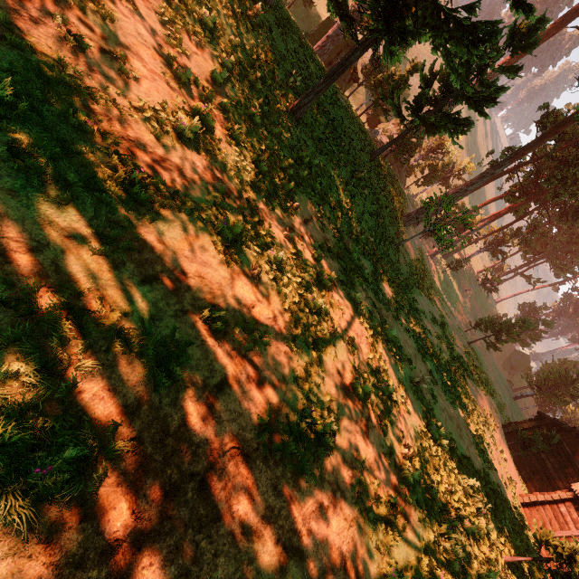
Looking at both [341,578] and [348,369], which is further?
[348,369]

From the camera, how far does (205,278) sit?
5.71m

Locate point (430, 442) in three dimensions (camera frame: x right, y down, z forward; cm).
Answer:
(505, 550, 1038)

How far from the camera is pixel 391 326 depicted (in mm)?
13320

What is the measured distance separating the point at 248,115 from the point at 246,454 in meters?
11.0

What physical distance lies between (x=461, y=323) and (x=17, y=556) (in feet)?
145

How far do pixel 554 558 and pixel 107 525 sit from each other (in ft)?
44.8

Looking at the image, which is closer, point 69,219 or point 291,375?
point 69,219

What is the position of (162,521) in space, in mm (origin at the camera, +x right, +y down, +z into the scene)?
(-1460, 2666, 3326)

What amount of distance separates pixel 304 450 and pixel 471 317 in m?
48.0

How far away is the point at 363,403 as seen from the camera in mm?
7949

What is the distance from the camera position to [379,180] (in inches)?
901

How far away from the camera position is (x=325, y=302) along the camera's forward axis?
9.22m

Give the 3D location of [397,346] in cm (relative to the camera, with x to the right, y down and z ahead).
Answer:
(463, 246, 1241)

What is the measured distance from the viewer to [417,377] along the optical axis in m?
12.8

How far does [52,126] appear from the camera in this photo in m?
4.70

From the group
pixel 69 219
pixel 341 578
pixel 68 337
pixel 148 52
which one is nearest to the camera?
pixel 68 337

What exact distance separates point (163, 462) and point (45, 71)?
6.68 metres

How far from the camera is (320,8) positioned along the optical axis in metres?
37.2

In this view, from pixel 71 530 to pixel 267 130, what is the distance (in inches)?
486

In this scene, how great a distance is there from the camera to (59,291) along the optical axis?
357 centimetres

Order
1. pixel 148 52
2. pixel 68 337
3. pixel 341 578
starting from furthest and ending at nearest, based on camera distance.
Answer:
pixel 148 52 → pixel 341 578 → pixel 68 337

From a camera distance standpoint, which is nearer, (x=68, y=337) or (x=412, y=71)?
(x=68, y=337)
